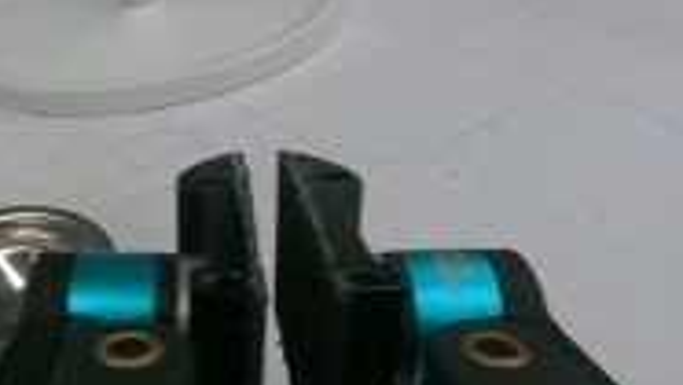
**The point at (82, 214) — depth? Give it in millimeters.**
267 millimeters

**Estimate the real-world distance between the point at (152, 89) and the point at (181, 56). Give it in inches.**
1.0 inches

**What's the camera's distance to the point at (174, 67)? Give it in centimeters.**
33.2 centimeters

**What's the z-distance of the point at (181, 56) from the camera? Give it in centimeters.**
34.2 centimeters

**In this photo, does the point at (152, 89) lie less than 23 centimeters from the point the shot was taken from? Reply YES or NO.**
NO

